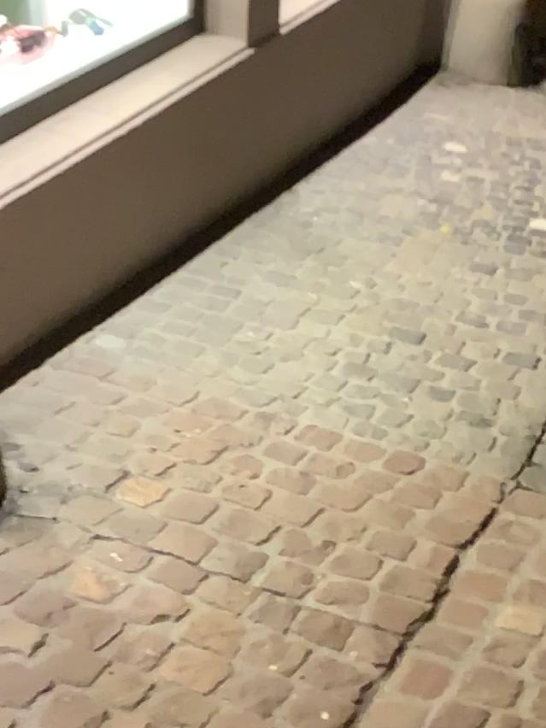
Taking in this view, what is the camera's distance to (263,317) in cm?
348

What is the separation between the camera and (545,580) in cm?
242

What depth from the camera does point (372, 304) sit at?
11.9 ft

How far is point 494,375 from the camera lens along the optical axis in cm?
325

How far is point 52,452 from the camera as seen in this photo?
2.70 m

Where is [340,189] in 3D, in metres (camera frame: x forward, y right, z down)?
(4.55, 0.23, -0.58)

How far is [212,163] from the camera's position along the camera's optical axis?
409 centimetres

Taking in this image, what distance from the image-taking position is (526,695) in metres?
2.10

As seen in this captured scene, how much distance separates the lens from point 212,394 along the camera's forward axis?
3.02 m

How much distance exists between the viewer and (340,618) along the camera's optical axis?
89.4 inches

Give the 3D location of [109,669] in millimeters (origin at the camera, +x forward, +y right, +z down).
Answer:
(2080, -252, 473)

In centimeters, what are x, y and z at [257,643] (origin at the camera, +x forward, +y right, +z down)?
(218, -3, 46)
